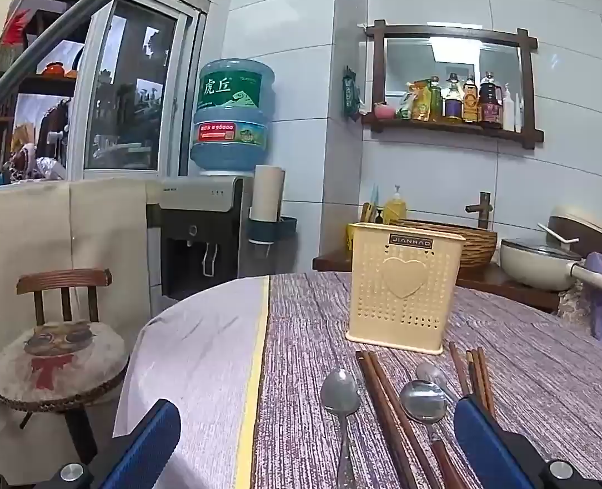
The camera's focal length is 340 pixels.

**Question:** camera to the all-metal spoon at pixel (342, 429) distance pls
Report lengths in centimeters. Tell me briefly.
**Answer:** Estimated at 24.6 centimetres.

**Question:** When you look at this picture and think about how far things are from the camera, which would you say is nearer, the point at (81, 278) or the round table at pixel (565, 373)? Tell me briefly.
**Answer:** The round table at pixel (565, 373) is closer.

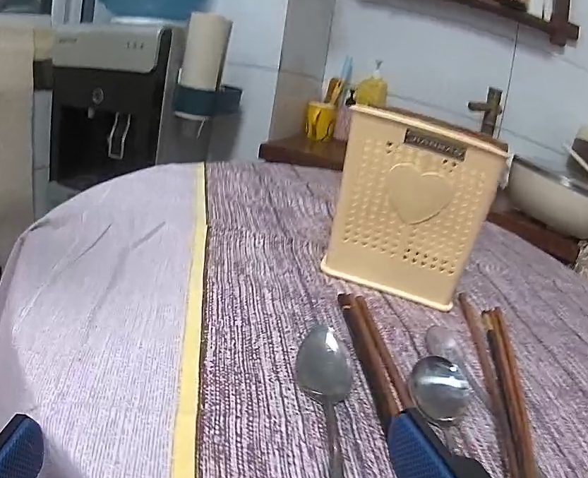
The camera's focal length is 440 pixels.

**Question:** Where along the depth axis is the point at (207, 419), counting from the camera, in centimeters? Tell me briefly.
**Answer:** Roughly 20.5 centimetres.

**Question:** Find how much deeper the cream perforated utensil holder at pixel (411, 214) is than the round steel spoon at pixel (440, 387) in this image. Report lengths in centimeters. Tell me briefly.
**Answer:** Approximately 11.9 centimetres.

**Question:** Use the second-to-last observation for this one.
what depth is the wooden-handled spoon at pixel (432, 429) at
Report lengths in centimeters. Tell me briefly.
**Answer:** Somewhere near 24.3 centimetres.

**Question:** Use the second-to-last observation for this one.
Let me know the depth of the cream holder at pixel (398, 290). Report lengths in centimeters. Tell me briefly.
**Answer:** I'd say 40.7 centimetres.

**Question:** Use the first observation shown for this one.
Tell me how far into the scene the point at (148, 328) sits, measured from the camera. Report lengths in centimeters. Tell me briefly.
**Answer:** It's about 43.5 centimetres away.

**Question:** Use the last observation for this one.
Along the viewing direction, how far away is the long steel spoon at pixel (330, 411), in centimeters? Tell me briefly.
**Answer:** About 23.1 centimetres.

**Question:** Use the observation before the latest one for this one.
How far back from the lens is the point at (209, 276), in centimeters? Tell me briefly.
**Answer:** It's about 104.8 centimetres away.

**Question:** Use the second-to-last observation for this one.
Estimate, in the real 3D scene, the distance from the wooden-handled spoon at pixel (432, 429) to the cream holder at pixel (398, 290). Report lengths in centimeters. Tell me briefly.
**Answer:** My estimate is 19.2 centimetres.

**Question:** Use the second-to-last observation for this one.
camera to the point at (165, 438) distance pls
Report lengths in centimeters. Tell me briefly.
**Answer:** Maybe 8.7 centimetres.

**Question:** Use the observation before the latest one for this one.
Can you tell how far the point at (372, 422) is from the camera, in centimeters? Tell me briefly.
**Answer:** It's roughly 25.6 centimetres from the lens.

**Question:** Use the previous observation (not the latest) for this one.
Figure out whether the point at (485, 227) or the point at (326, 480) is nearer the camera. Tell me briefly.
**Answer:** It looks like the point at (326, 480) is nearer.

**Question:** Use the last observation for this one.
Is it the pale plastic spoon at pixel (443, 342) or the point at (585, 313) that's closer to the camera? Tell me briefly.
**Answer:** The pale plastic spoon at pixel (443, 342) sits closer.

